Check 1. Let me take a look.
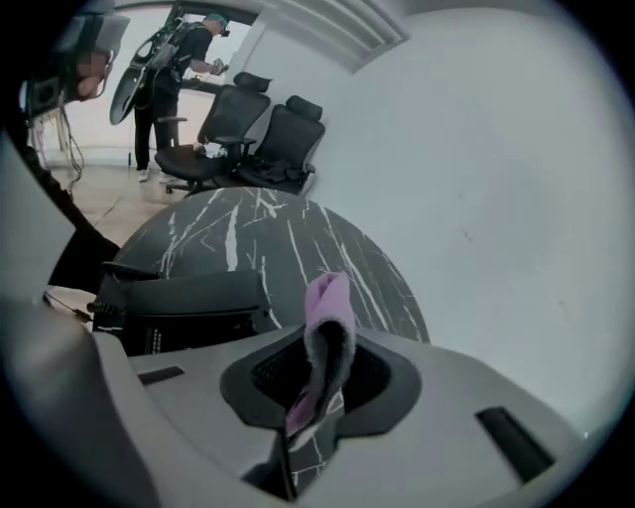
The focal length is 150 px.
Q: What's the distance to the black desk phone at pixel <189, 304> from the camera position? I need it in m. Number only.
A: 0.12
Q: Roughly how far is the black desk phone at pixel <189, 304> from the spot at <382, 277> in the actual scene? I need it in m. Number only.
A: 0.48
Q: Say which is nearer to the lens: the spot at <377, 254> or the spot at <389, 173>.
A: spot at <377, 254>
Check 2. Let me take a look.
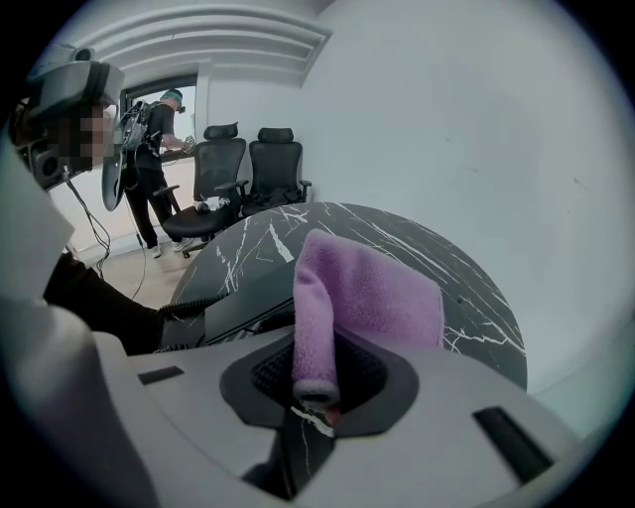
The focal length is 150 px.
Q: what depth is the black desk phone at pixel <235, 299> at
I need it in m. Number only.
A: 0.15
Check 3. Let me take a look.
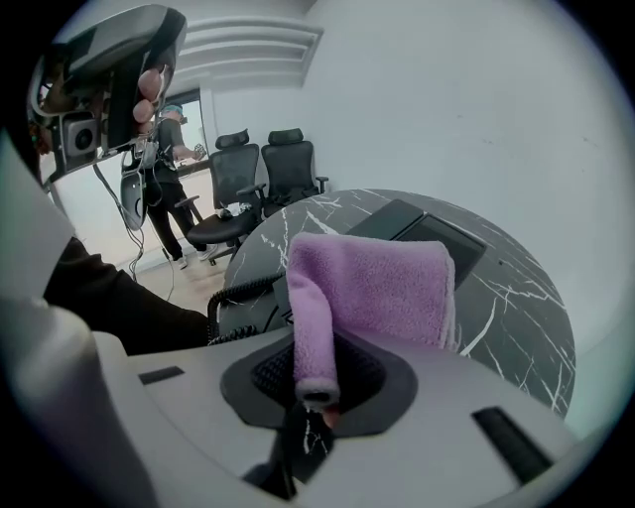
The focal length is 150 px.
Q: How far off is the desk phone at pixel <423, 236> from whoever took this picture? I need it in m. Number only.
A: 0.13
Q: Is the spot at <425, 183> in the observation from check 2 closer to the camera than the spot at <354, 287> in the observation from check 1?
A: No.
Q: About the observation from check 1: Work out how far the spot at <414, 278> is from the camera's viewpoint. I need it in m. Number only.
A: 0.52
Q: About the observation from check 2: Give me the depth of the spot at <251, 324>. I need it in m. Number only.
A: 0.13
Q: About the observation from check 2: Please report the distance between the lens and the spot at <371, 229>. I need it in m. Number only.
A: 0.44
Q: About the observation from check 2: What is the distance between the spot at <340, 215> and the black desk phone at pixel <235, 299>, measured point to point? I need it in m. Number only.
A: 0.42
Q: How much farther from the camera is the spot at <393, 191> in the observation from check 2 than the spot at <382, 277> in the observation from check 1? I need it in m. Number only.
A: 0.20
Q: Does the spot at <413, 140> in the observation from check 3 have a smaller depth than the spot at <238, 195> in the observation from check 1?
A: No.
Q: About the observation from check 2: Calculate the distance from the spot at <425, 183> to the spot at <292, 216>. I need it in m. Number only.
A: 0.55
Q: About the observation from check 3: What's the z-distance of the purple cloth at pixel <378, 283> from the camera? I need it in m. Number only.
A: 0.10
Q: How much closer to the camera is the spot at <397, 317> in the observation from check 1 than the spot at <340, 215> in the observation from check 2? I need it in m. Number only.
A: 0.11
